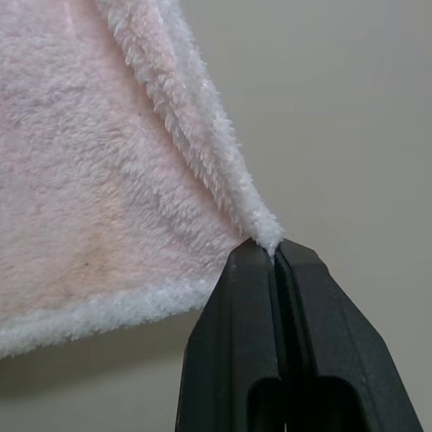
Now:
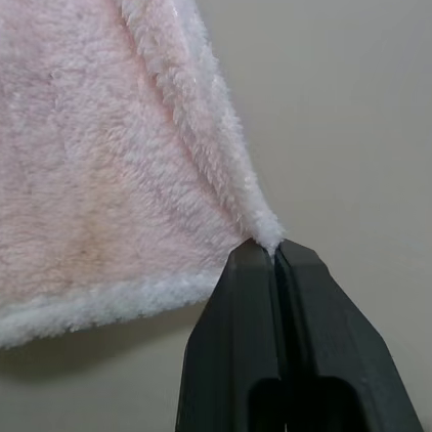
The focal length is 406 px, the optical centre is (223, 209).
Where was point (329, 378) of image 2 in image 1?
on the gripper
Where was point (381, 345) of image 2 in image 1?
on the gripper
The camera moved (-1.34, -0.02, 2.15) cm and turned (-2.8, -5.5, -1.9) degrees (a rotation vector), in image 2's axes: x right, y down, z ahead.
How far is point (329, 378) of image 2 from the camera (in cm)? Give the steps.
Match in image 1: it moves with the camera, so can't triangulate
Estimated depth: about 5.8 cm
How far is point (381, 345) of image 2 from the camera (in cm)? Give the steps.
Match in image 1: it moves with the camera, so can't triangulate
Estimated depth: about 6.5 cm
